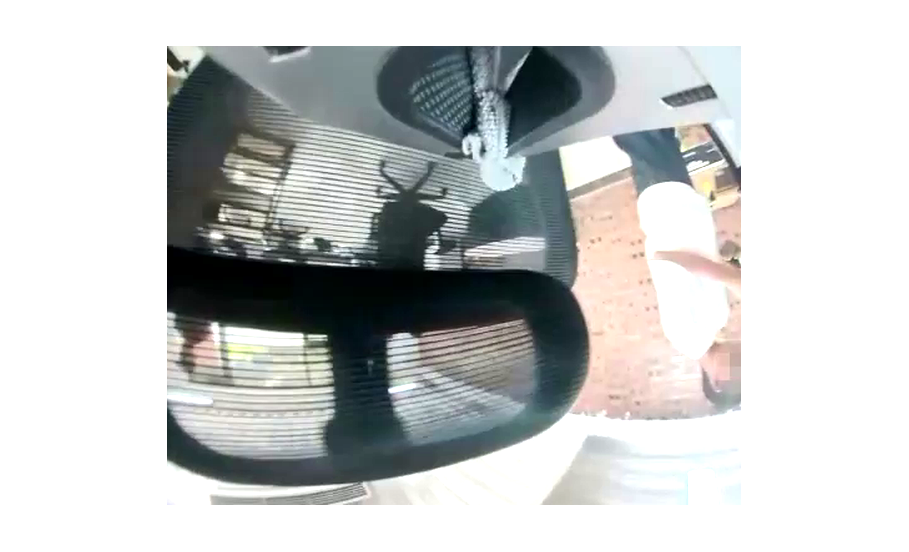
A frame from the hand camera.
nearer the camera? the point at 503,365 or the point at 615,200 the point at 503,365
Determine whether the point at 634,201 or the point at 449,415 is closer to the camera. the point at 449,415
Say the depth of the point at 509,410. about 120 mm
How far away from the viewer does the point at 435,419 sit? about 103 mm
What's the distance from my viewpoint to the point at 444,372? about 112 mm
